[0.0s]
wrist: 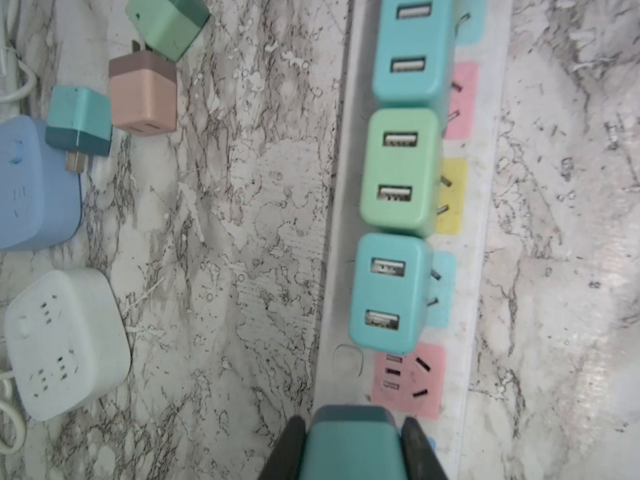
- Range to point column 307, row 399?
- Point column 307, row 399 appears at a camera distance of 21.1 cm.
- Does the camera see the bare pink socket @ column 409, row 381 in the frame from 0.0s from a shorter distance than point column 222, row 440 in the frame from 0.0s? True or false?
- True.
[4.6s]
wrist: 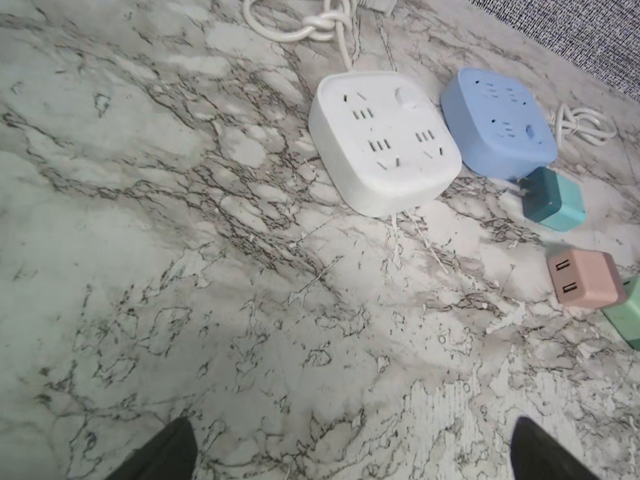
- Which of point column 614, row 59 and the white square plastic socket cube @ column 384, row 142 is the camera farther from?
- Of the pair point column 614, row 59 and the white square plastic socket cube @ column 384, row 142, the one farther out is point column 614, row 59.
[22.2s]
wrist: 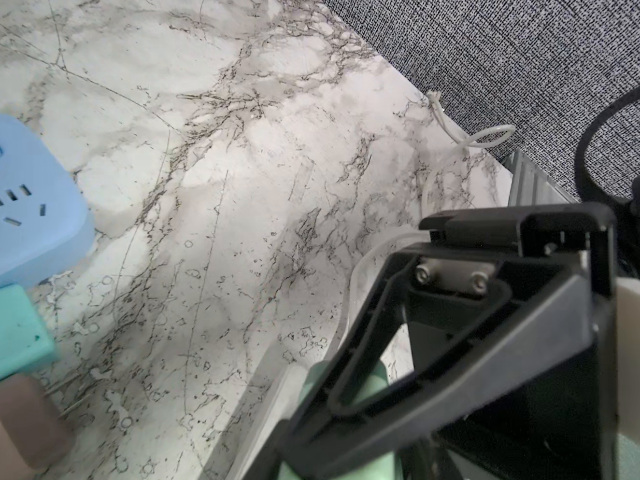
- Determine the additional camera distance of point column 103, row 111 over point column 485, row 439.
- With point column 485, row 439 set to zero depth, point column 103, row 111 sits at 16.1 cm.
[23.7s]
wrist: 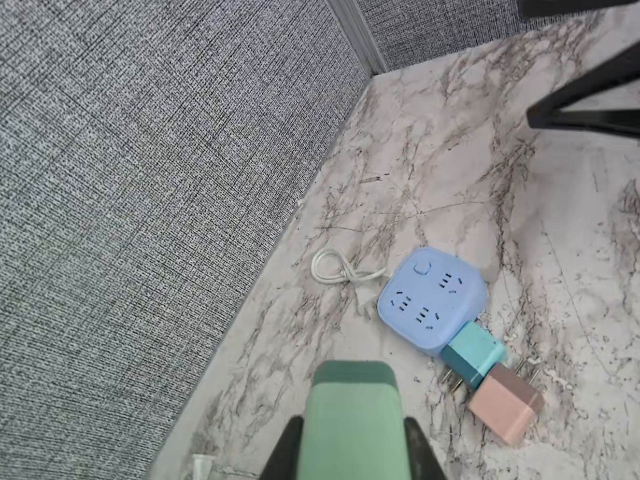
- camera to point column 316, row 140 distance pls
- By my estimate, point column 316, row 140 is 71.4 cm from the camera.
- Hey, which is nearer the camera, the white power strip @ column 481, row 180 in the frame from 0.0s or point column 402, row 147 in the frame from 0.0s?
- Between the white power strip @ column 481, row 180 in the frame from 0.0s and point column 402, row 147 in the frame from 0.0s, the lens is nearest to point column 402, row 147 in the frame from 0.0s.
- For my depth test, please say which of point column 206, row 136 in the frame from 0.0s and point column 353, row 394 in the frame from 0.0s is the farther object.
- Ranking point column 206, row 136 in the frame from 0.0s and point column 353, row 394 in the frame from 0.0s by depth, the farther comes out as point column 206, row 136 in the frame from 0.0s.
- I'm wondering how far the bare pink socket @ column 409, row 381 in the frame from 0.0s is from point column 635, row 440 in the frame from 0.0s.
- The segment joining point column 635, row 440 in the frame from 0.0s and the bare pink socket @ column 409, row 381 in the frame from 0.0s has a length of 11.1 cm.
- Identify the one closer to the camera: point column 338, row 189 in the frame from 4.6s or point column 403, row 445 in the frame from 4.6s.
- In the depth comparison of point column 338, row 189 in the frame from 4.6s and point column 403, row 445 in the frame from 4.6s, the closer one is point column 403, row 445 in the frame from 4.6s.
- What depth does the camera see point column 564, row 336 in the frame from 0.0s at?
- In camera coordinates, point column 564, row 336 in the frame from 0.0s has a depth of 15.2 cm.
